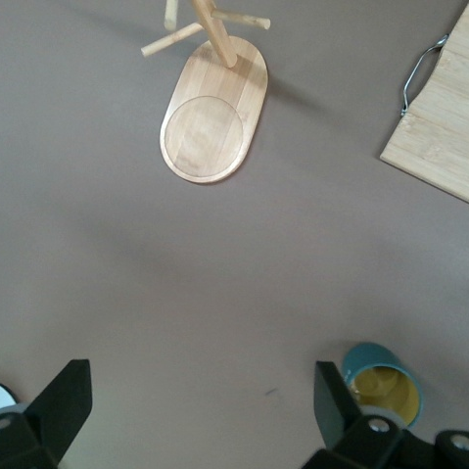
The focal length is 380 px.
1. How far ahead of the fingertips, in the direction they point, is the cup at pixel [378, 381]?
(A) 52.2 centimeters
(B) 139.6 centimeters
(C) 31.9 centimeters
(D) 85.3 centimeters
(C) 31.9 centimeters
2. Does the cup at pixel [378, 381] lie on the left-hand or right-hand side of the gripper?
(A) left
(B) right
(B) right
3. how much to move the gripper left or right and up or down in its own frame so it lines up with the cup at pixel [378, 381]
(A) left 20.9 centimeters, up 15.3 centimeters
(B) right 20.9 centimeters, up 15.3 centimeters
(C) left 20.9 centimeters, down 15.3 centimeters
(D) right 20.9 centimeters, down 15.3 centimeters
(D) right 20.9 centimeters, down 15.3 centimeters
